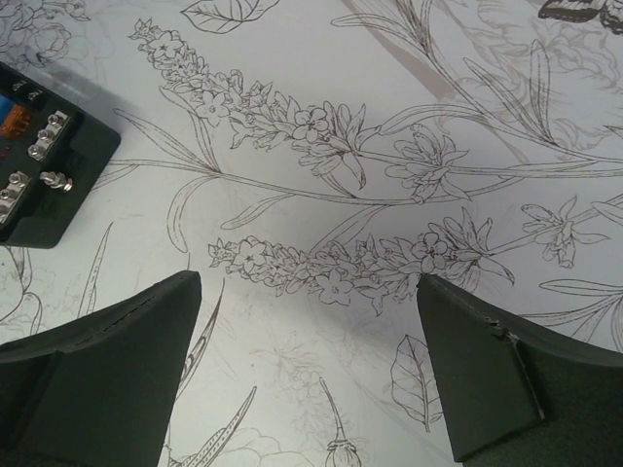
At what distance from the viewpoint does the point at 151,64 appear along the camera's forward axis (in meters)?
0.240

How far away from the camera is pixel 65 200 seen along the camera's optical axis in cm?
22.2

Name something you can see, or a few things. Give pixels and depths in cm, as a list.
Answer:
- box (39,165): 20.8 cm

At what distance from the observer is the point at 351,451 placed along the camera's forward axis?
0.665 feet

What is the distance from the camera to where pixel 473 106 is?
218 millimetres

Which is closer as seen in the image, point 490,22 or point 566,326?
point 566,326

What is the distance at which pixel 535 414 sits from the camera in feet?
0.234

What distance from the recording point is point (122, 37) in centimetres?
24.4

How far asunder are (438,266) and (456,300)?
10.1cm

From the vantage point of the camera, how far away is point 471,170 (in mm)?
214

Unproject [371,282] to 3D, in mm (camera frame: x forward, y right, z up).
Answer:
(212, 31, -26)

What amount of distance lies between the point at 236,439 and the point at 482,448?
15.5 cm

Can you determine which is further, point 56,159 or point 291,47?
point 291,47

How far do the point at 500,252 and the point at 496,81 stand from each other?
0.324ft

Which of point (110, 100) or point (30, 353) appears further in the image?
point (110, 100)

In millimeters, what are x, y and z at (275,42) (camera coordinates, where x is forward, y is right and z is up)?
(234, -24, 119)

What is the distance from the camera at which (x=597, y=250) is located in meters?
0.203

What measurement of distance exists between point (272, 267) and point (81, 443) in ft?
0.478
